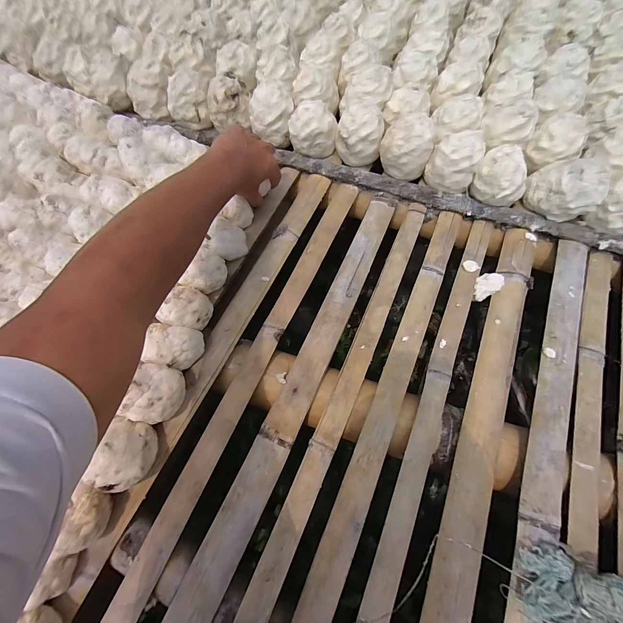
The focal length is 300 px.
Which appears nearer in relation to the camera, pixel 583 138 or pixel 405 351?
pixel 405 351

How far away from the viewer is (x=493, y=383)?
0.40m

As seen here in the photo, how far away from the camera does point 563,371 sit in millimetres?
392

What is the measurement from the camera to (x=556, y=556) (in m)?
0.30

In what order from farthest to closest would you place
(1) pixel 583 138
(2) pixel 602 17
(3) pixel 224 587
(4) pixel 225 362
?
(2) pixel 602 17, (1) pixel 583 138, (4) pixel 225 362, (3) pixel 224 587

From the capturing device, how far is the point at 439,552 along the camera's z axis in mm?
328

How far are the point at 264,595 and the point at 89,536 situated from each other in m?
0.19

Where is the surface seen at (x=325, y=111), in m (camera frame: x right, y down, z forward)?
(0.024, -0.344, 0.522)

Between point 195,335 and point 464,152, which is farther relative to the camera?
point 464,152

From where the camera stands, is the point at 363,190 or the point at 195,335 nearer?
the point at 195,335

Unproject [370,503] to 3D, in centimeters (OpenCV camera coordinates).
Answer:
(6.7, 22.0, 34.5)

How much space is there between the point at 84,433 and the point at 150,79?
0.69 metres

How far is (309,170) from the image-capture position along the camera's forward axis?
0.56 meters

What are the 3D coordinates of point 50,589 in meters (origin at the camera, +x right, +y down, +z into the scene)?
(-0.255, 0.271, 0.295)

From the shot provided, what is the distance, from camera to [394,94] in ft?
1.74

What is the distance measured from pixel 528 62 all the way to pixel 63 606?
1005 millimetres

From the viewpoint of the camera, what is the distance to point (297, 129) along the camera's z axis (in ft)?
1.71

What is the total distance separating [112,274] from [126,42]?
71.0 cm

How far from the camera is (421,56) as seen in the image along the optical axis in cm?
52.8

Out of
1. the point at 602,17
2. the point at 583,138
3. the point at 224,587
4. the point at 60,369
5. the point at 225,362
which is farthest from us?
the point at 602,17

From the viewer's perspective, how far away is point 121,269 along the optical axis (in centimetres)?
21.0

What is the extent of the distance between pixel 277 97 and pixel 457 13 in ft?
1.51

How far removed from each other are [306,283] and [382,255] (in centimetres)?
13.4
